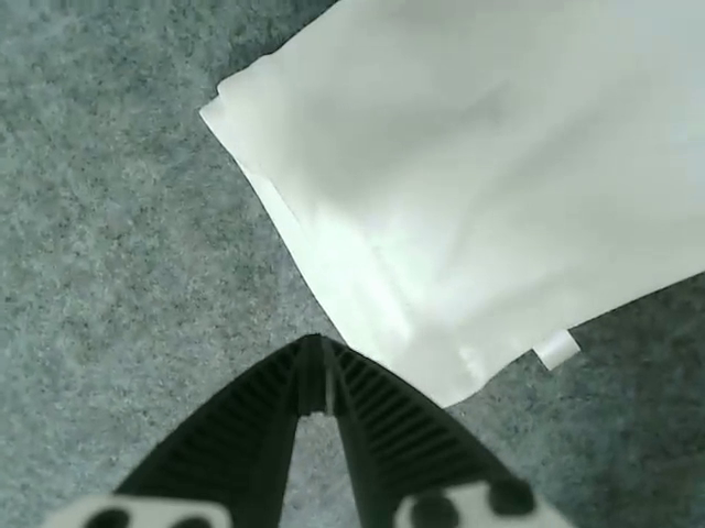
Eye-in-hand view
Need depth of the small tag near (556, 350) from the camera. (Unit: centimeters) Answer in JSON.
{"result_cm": 19}

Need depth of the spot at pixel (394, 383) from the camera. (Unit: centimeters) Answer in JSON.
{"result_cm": 11}

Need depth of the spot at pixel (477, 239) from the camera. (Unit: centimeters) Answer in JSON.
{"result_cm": 18}

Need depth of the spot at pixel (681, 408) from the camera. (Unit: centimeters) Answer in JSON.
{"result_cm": 20}

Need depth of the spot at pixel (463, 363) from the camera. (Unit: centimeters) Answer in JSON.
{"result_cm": 20}

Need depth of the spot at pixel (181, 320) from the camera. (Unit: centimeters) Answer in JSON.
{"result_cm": 19}

